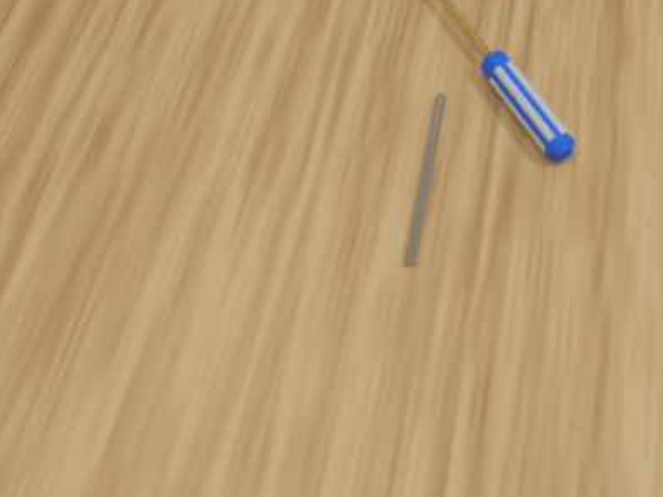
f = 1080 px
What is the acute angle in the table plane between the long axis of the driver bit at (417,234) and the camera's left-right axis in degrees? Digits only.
79
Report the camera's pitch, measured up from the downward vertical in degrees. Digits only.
37
